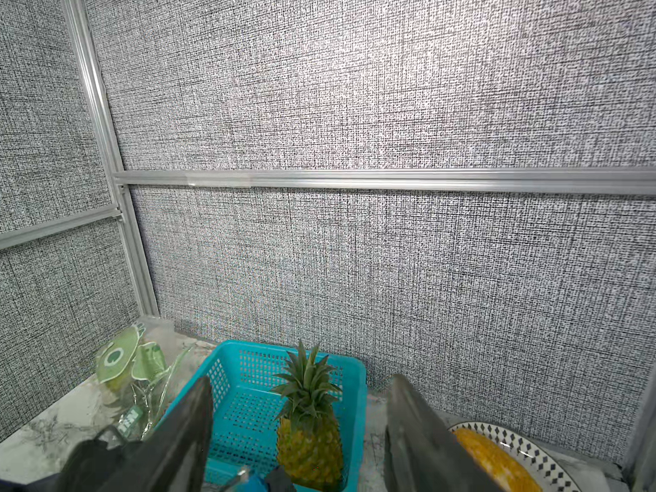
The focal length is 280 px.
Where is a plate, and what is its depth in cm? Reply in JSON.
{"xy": [546, 471], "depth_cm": 47.7}
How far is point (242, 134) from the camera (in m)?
0.65
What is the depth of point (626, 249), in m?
0.43
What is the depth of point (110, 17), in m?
0.70
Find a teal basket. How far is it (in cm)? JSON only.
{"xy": [242, 366], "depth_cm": 69.5}
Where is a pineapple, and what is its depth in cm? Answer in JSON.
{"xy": [309, 445], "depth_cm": 42.6}
